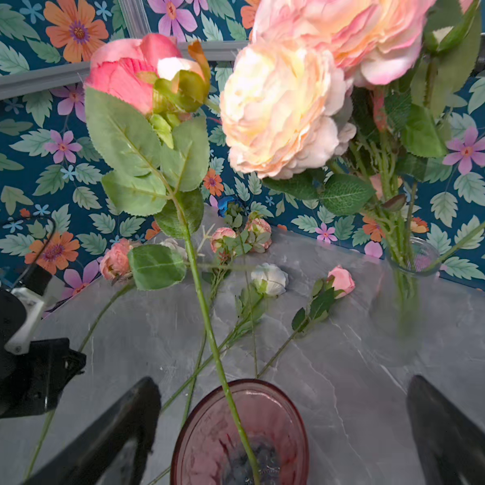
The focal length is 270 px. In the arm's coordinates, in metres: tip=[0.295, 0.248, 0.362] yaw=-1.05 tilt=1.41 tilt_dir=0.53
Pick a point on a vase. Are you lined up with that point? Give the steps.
Vase: at (209, 455)
Where the gripper would land if it went straight down: below the image
Error right in the image ≈ -0.065 m
Error up in the image ≈ 0.031 m
Image right, in the arm's axes = (cos(yaw), sin(yaw)) = (cos(-1.05), sin(-1.05)) = (0.498, -0.867)
Image up, in the arm's axes = (-sin(yaw), cos(yaw)) = (0.867, 0.498)
Move = error right × image right + error up × image up = -0.065 × (0.498, -0.867) + 0.031 × (0.867, 0.498) = (-0.005, 0.072) m
Goal = tip + move = (0.295, 0.248) + (-0.005, 0.072) = (0.290, 0.320) m
Length of the move = √((-0.005)² + 0.072²) = 0.072 m
Lined up (within 0.02 m)? 0.072 ≥ 0.02, so no
